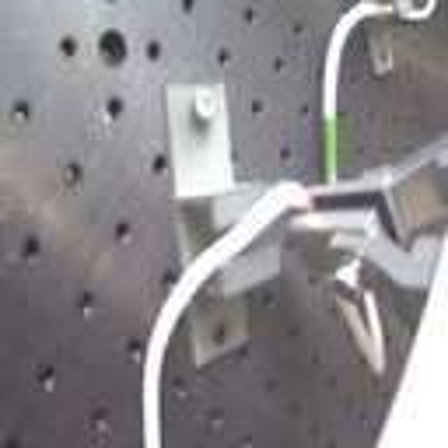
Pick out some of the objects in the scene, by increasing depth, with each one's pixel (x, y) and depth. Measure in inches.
1. silver metal bracket: [208, 197]; 4.9 in
2. black perforated metal panel: [89, 243]; 4.9 in
3. silver bolt: [204, 99]; 5.8 in

